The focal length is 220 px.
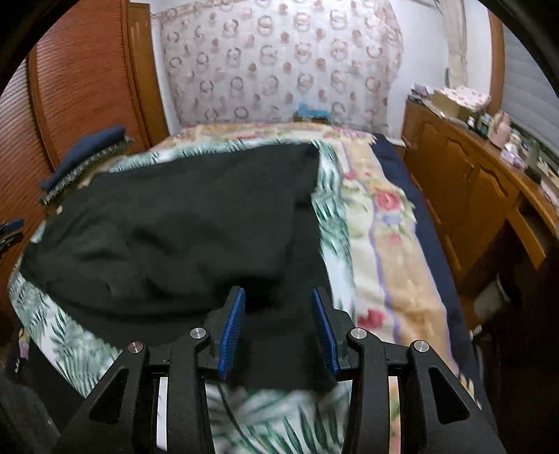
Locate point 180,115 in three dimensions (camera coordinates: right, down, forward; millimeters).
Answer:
(-1086, -1383, 1955)

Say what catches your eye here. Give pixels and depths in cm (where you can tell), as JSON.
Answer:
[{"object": "palm-leaf sheet", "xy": [332, 217], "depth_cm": 26.6}, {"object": "cluttered wooden dresser", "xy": [471, 182]}, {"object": "floral blanket", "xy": [388, 244], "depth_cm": 59.0}]

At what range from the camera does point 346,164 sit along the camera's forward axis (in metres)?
0.930

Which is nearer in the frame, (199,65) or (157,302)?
(157,302)

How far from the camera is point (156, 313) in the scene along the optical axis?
0.534 feet

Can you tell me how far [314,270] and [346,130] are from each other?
140.0 cm

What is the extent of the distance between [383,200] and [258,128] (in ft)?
3.285

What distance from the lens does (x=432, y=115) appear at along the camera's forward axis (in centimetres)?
109.0

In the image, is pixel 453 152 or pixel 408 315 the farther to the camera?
pixel 453 152

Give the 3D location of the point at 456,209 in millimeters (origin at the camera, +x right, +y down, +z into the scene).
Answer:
(1044, -180, 947)

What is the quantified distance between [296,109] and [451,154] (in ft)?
4.675

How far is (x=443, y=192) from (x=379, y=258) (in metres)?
1.028

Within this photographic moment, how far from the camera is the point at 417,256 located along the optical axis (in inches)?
21.64

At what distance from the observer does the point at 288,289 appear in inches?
7.31

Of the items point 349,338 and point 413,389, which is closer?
point 413,389

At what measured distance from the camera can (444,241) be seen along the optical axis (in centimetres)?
108.8

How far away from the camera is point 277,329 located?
0.531 feet

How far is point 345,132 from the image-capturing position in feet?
4.132
